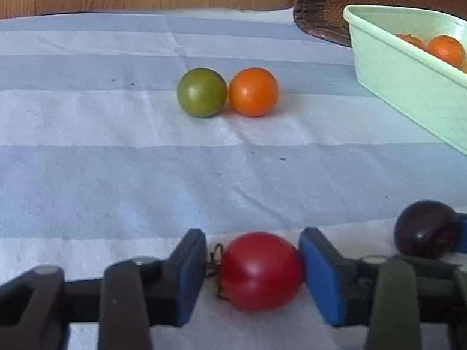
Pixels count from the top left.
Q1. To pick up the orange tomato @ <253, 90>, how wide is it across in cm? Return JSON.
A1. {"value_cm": 3}

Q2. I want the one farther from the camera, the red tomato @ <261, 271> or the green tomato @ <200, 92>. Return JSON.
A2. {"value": "green tomato"}

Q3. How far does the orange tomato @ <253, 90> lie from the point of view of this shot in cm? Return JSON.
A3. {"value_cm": 25}

